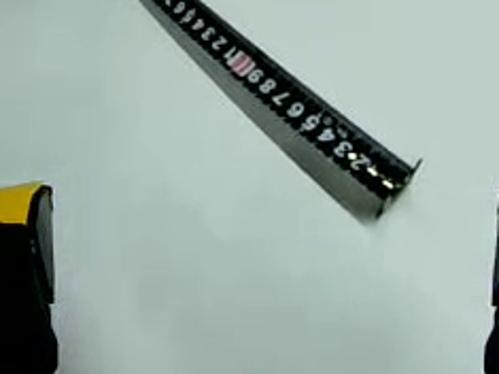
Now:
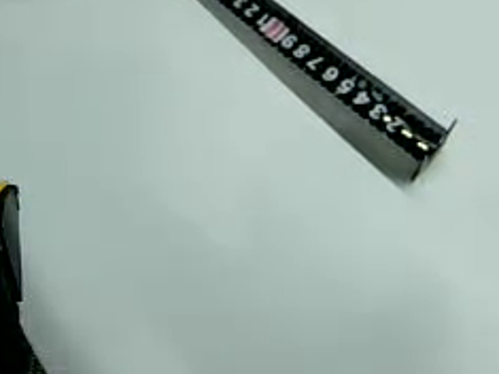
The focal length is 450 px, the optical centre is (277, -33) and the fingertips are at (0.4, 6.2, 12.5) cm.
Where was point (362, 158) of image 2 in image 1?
[326, 194]
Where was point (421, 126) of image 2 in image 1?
[386, 164]
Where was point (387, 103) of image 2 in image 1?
[352, 140]
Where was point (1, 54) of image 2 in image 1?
out of view
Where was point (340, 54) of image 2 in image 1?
[306, 89]
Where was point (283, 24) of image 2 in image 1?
[250, 58]
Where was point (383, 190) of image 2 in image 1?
[347, 225]
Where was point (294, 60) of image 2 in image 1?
[259, 95]
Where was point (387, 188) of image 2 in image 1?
[351, 223]
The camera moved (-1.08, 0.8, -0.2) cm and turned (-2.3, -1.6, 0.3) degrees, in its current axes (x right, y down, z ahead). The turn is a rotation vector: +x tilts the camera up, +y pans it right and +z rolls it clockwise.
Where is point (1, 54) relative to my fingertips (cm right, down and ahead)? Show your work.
Match in image 1: out of view, so can't triangulate
Depth by eye ≈ 22.9 cm
Right of the camera ≈ -16.5 cm
Down from the camera ≈ 5.2 cm
Offset = (right, down, depth) − fingertips = (-16.5, 5.2, 22.9) − (0.4, 6.2, 12.5) = (-16.9, -1.0, 10.4) cm
Would the fingertips close on that exact spot? no
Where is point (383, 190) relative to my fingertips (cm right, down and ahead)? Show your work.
Match in image 1: (347, 225)
Lens distortion: too large to triangulate
Depth by eye ≈ 17.2 cm
Right of the camera ≈ 4.5 cm
Down from the camera ≈ 9.5 cm
Offset = (right, down, depth) − fingertips = (4.5, 9.5, 17.2) − (0.4, 6.2, 12.5) = (4.1, 3.3, 4.7) cm
Would the fingertips close on that exact spot? no
